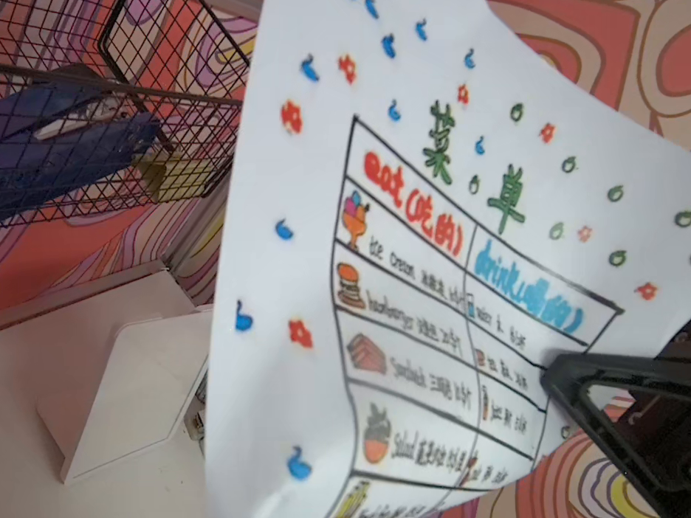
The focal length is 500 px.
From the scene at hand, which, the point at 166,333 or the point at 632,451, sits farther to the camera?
the point at 166,333

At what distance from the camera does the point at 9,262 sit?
53.7 cm

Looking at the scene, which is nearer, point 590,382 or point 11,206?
point 11,206

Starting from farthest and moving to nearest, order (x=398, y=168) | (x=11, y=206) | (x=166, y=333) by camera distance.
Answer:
(x=166, y=333), (x=11, y=206), (x=398, y=168)

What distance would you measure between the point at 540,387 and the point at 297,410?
6.79 inches

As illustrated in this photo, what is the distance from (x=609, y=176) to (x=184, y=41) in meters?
0.450

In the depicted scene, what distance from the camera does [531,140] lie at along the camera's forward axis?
21.5cm

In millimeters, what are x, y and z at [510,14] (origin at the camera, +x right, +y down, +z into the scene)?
(179, -266, 687)

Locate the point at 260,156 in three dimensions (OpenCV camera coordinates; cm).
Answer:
(-1.9, -2.0, 10.7)

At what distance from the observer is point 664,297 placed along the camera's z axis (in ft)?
0.795

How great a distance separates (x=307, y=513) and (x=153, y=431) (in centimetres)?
54.9

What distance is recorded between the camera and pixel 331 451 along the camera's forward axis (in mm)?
109

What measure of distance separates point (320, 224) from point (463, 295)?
0.296ft

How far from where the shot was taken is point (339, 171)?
0.435 feet

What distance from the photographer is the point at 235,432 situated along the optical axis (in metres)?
0.088

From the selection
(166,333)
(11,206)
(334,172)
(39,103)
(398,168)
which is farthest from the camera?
(166,333)

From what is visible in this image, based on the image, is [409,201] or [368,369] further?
[409,201]

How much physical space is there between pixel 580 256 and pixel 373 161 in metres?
0.127

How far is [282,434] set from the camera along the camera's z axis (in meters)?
0.098

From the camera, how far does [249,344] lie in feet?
0.316

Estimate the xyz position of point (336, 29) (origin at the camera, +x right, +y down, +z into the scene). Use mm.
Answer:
(-4, -53, 133)

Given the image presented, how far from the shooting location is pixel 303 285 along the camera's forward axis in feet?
0.378

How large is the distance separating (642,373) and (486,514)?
0.646 m
